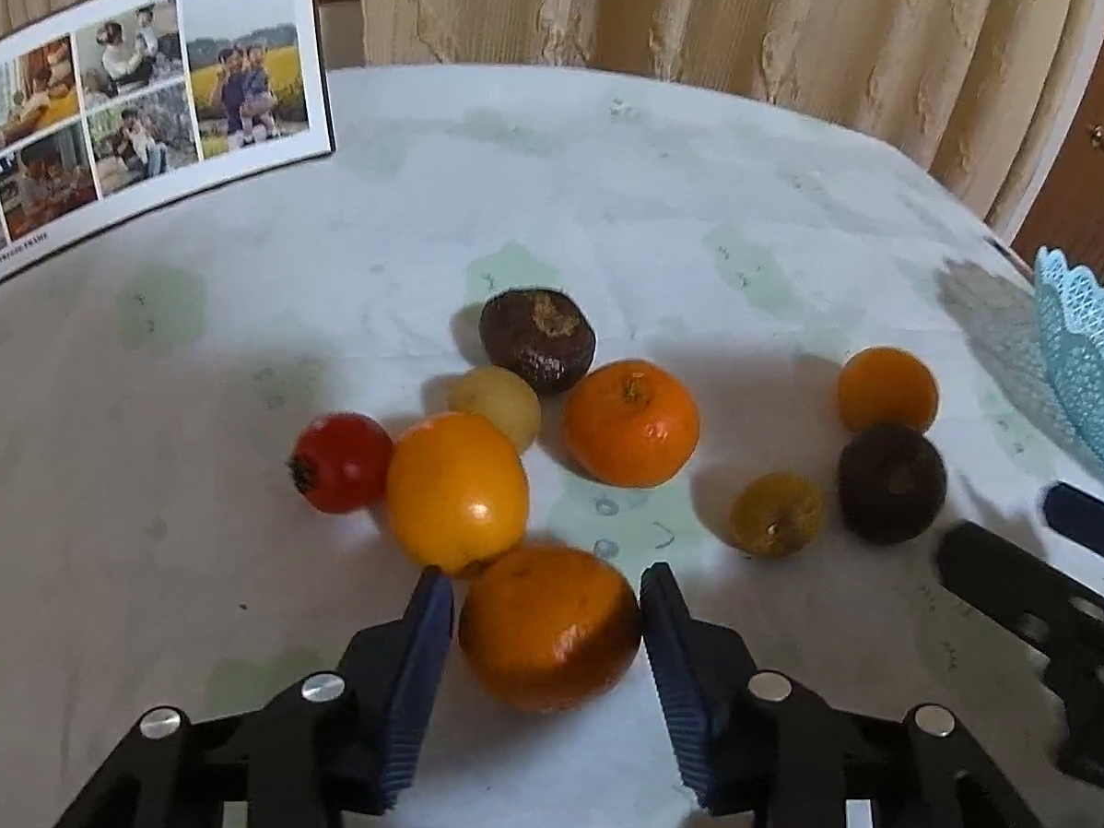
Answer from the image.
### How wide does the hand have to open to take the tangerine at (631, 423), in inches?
~1.6 in.

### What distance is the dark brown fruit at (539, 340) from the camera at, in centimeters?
~18.0 cm.

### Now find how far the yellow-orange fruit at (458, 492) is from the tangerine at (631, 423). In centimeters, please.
~5.2 cm.

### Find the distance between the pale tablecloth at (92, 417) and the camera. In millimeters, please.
~160 mm.

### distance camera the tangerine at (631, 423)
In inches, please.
~6.0 in.

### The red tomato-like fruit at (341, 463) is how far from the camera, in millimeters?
~139 mm.

